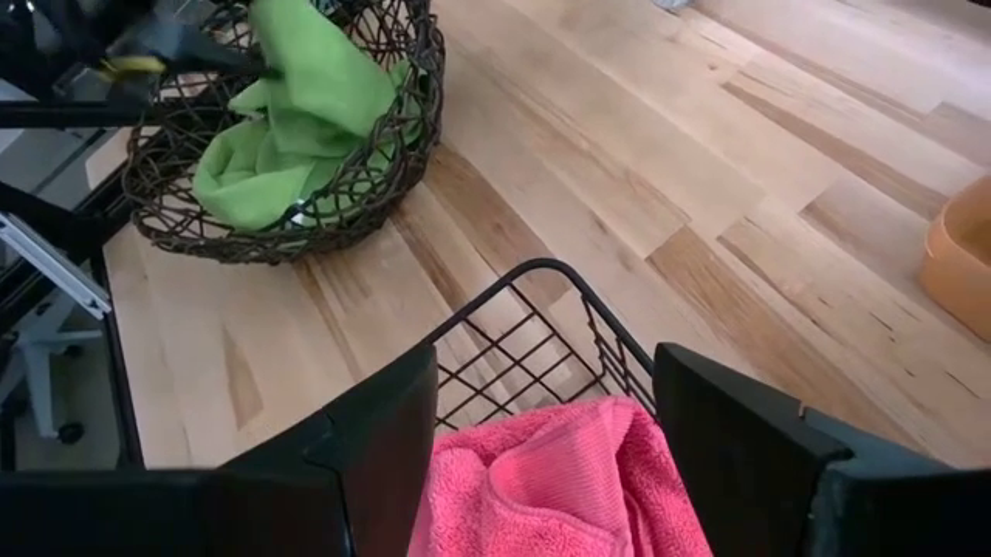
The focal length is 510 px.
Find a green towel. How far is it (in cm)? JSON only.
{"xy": [273, 160], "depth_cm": 41.1}
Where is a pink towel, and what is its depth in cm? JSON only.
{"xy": [555, 481], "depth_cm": 24.6}
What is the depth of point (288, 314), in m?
0.46
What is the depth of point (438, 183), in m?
0.45
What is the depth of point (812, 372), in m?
0.29
